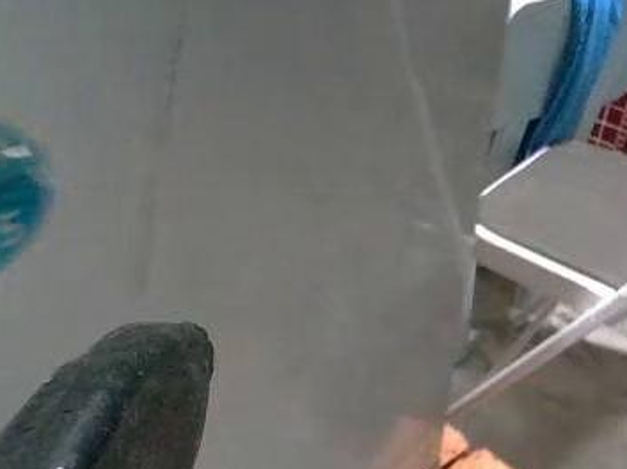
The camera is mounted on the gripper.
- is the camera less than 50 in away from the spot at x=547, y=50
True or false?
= True
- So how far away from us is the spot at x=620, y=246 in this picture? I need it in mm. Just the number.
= 840
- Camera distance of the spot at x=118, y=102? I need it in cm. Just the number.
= 30.9
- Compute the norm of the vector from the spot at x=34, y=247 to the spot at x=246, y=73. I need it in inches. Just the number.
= 4.9
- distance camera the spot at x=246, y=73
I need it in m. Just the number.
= 0.354
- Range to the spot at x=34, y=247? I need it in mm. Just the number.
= 304
